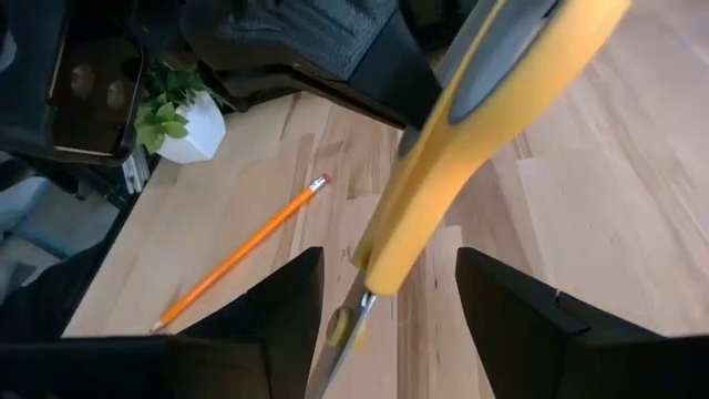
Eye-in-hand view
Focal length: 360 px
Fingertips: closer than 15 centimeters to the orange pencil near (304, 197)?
no
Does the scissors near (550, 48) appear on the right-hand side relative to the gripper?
yes
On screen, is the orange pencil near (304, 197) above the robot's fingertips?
yes
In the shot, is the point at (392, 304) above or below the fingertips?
below
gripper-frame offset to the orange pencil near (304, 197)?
6.0 centimeters to the left, 5.0 centimeters down and 19.5 centimeters forward
